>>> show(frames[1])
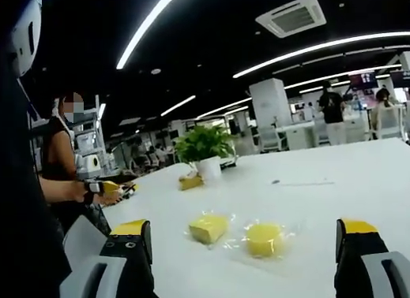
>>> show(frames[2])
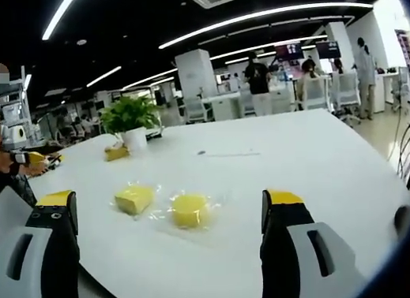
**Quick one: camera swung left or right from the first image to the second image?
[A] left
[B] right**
B

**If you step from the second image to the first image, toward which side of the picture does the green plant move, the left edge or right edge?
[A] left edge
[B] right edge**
B

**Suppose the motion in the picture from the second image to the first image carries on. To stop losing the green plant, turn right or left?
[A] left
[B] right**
B

